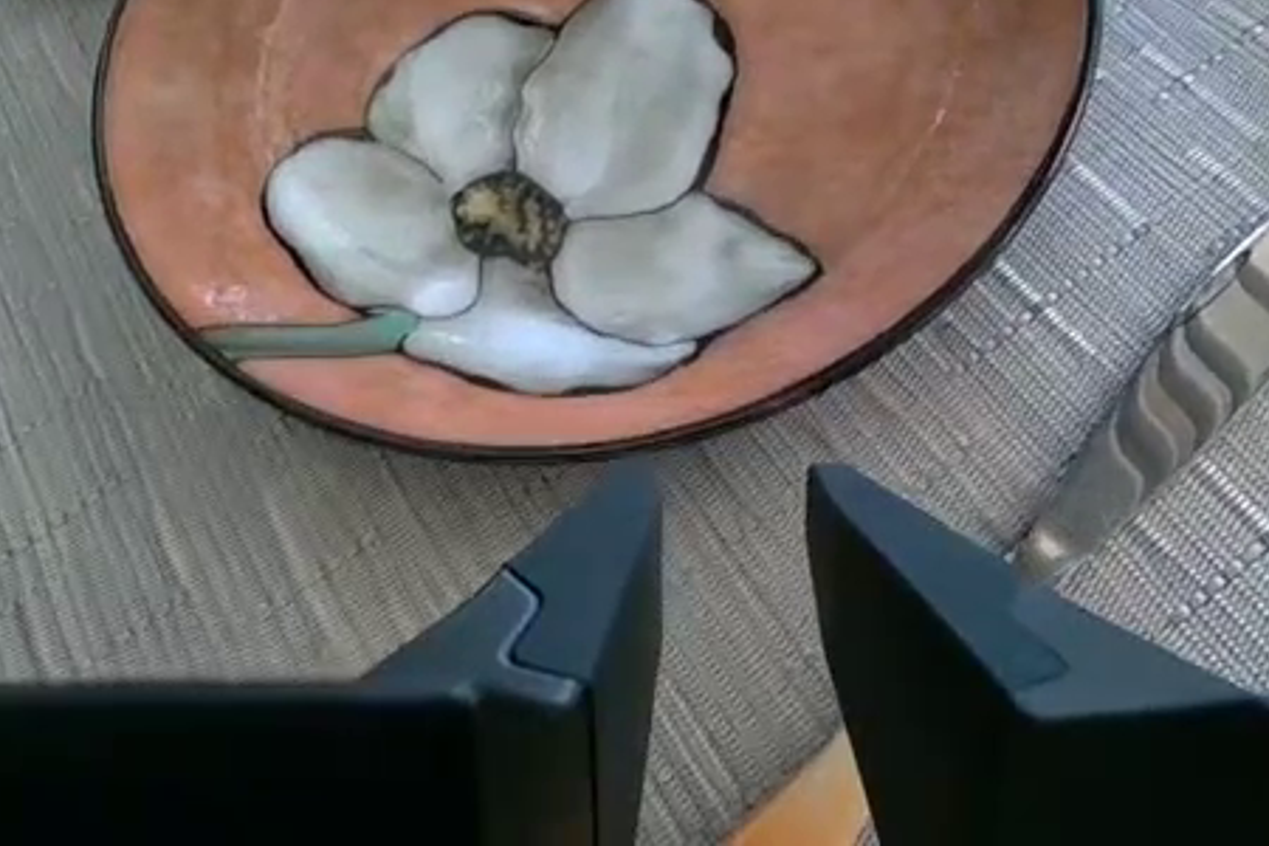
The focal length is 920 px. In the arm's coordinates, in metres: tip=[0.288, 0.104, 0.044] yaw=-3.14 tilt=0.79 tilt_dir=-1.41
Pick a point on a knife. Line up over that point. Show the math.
Knife: at (1219, 345)
Spot straight below the gripper: (766, 582)
Offset right in the image: about 0.087 m
Offset up in the image: about 0.042 m
Image right, in the arm's axes = (cos(yaw), sin(yaw)) = (cos(-3.14), sin(-3.14)) = (-1.000, -0.002)
Image up, in the arm's axes = (-sin(yaw), cos(yaw)) = (0.002, -1.000)
Move = offset right * image right + offset up * image up = 0.087 * (-1.000, -0.002) + 0.042 * (0.002, -1.000) = (-0.087, -0.042) m
New position = tip + move = (0.288, 0.104) + (-0.087, -0.042) = (0.201, 0.062) m
Length of the move = sqrt((-0.087)^2 + (-0.042)^2) = 0.097 m
Lined up to begin with (within 0.02 m)? 0.097 >= 0.02, so no
